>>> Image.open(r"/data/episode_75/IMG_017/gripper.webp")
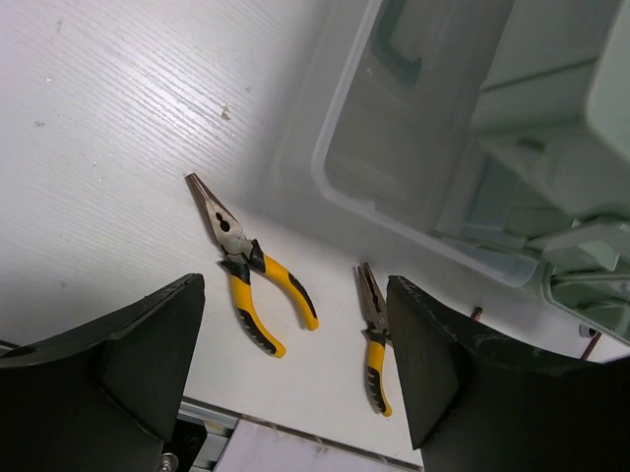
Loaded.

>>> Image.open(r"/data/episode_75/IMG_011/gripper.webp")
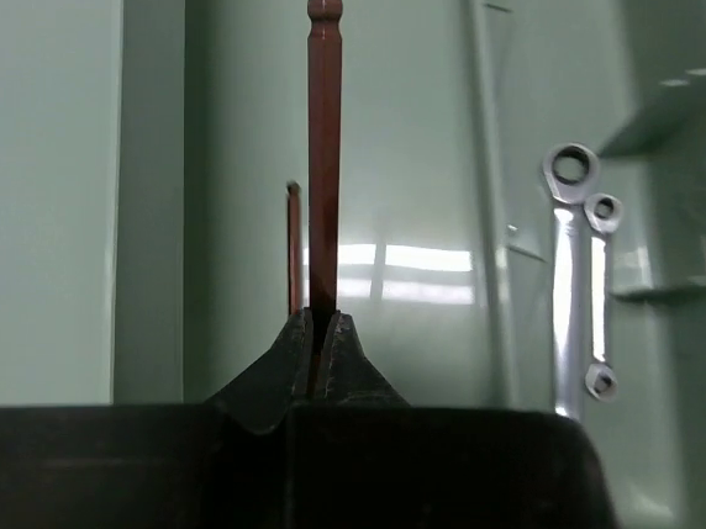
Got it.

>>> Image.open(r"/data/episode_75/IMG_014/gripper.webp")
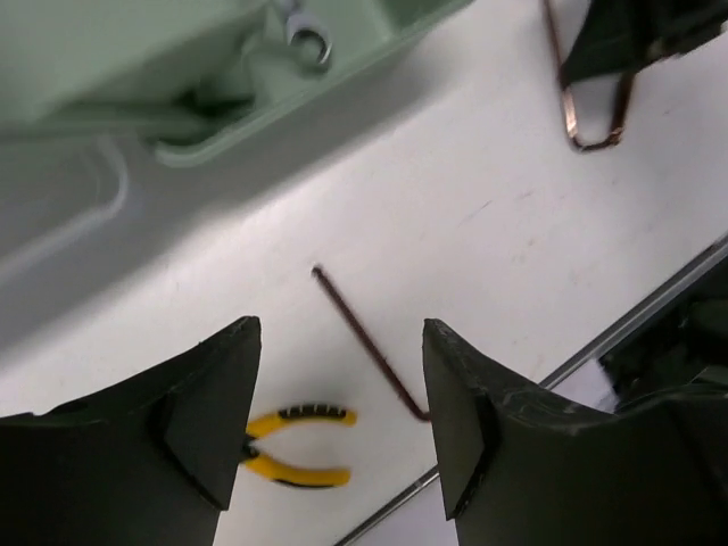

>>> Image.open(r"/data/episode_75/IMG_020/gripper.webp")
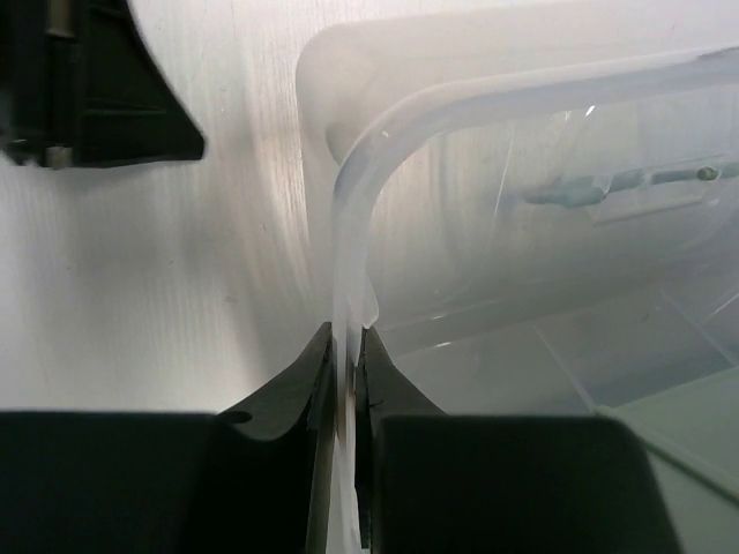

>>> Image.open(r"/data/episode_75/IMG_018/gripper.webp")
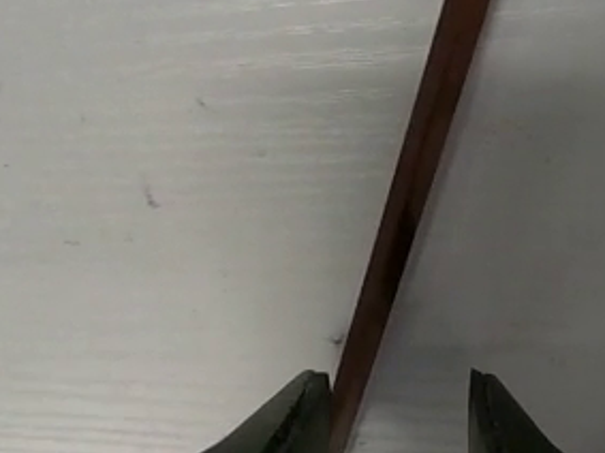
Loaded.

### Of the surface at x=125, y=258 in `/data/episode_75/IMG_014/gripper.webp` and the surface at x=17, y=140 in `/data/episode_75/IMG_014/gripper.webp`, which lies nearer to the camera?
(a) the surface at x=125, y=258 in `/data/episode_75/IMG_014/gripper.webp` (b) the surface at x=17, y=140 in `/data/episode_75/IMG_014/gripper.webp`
(b) the surface at x=17, y=140 in `/data/episode_75/IMG_014/gripper.webp`

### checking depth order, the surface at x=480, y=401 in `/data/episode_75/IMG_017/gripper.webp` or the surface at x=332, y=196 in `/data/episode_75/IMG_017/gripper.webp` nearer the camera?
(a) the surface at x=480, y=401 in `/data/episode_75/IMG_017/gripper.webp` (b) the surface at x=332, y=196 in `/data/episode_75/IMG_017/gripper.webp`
(a) the surface at x=480, y=401 in `/data/episode_75/IMG_017/gripper.webp`

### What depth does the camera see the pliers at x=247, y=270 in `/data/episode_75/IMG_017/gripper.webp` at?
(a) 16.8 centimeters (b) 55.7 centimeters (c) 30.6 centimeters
(c) 30.6 centimeters

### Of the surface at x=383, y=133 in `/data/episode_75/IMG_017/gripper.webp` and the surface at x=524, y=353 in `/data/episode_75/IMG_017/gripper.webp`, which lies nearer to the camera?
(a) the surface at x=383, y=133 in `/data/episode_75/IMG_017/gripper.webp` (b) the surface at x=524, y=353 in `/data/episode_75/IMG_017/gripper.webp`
(b) the surface at x=524, y=353 in `/data/episode_75/IMG_017/gripper.webp`

